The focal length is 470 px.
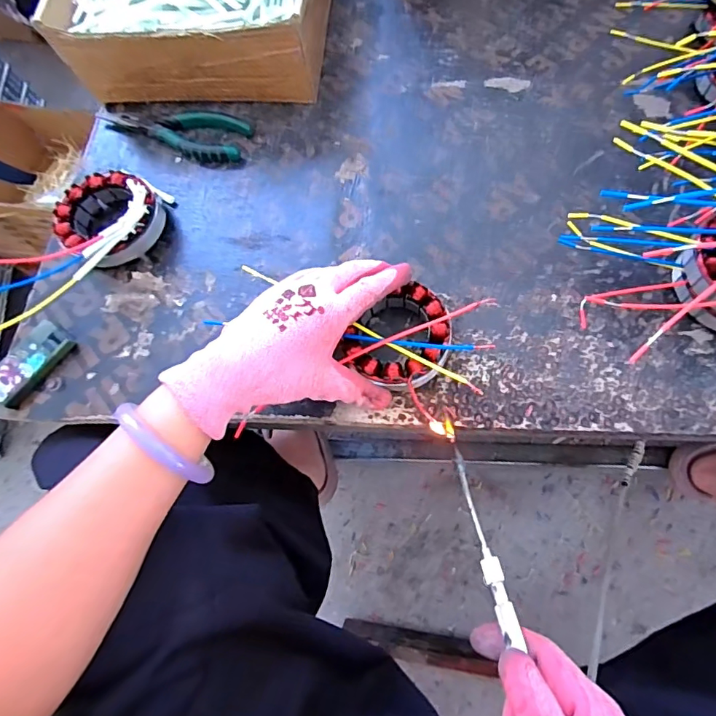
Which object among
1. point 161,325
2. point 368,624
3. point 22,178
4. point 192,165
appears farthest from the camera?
point 22,178

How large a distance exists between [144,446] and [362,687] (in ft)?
0.918

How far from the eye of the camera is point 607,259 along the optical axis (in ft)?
1.238

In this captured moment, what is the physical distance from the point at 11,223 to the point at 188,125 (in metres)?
0.608

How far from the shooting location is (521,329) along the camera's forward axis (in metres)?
0.371

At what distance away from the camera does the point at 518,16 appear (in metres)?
0.483

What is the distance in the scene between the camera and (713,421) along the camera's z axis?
12.81 inches

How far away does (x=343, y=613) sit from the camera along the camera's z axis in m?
0.836

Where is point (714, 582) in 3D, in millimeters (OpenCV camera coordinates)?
(596, 369, 753)

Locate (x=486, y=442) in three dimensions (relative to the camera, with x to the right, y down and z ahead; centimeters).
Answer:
(20.7, 12.8, 73.6)

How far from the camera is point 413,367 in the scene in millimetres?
345

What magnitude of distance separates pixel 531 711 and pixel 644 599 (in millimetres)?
676

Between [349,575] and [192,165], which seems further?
[349,575]

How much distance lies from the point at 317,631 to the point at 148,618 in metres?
0.151

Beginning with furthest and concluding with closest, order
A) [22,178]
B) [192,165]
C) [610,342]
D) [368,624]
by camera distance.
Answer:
[22,178] > [368,624] > [192,165] > [610,342]

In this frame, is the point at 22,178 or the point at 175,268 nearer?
the point at 175,268

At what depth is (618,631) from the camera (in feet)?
2.477

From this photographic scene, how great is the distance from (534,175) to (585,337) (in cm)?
16.7

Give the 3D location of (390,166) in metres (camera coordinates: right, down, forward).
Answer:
(0.033, -0.189, 0.439)

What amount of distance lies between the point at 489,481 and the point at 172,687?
633 millimetres

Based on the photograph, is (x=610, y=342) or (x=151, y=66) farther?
(x=151, y=66)

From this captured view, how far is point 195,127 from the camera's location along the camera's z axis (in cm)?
47.5

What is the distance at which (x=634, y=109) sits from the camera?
422 mm
